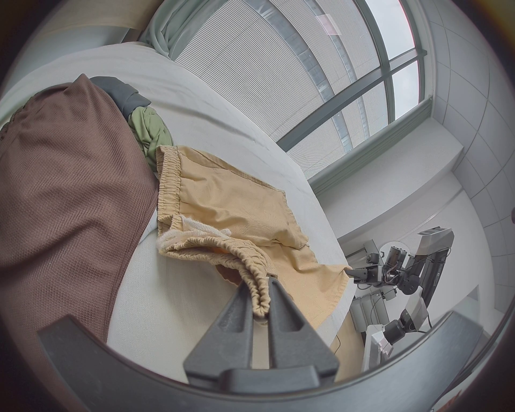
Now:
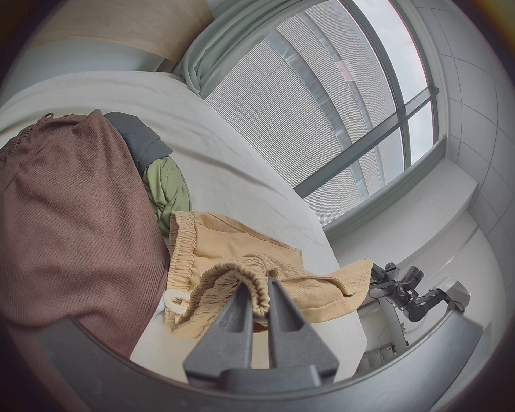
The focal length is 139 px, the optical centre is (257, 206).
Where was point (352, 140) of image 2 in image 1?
[335, 92]
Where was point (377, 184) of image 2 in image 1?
[362, 139]
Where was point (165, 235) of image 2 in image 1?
[153, 169]
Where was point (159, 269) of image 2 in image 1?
[150, 188]
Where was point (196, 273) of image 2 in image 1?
[184, 189]
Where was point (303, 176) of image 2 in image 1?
[285, 130]
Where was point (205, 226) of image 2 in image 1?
[188, 158]
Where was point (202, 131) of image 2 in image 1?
[176, 88]
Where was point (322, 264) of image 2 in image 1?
[307, 209]
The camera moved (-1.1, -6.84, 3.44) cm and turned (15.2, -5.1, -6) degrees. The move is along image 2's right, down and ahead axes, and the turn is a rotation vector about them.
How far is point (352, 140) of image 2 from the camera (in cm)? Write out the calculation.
Same point in image 1: (335, 92)
Lens distortion: too large to triangulate
Depth ≈ 120.7 cm
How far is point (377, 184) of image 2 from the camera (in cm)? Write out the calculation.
Same point in image 1: (362, 139)
Lens distortion: too large to triangulate
Depth ≈ 152.2 cm
